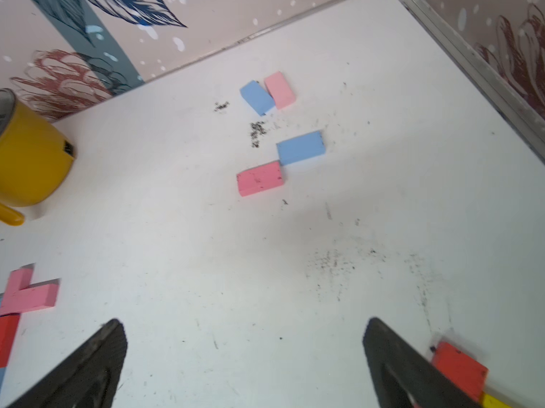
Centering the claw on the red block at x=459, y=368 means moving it 17.3 cm to the right and 11.7 cm down.
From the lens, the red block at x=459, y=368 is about 19.5 cm away.
